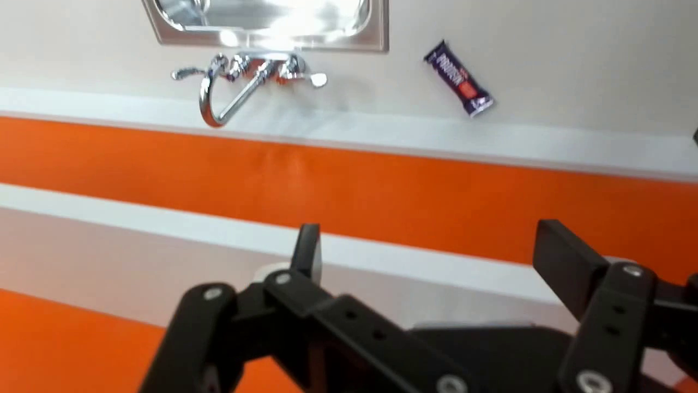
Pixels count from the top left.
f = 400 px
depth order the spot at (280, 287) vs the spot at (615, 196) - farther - the spot at (615, 196)
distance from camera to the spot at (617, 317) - 8.9 cm
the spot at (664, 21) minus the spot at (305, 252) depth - 37.8 cm
